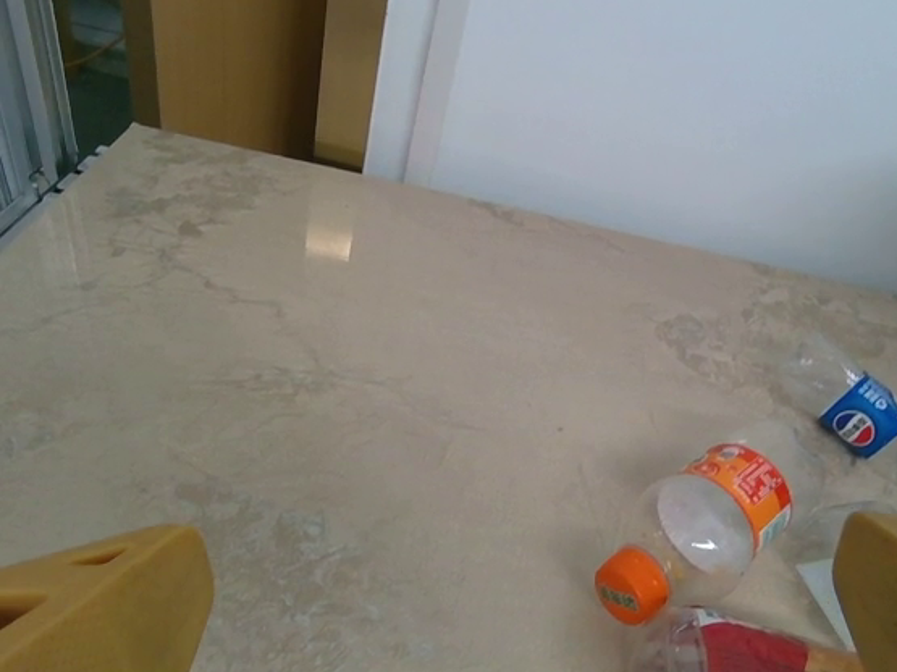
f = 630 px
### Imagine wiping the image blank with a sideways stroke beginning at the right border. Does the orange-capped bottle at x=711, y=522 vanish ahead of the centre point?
yes

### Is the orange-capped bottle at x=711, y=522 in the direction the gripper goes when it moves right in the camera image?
yes

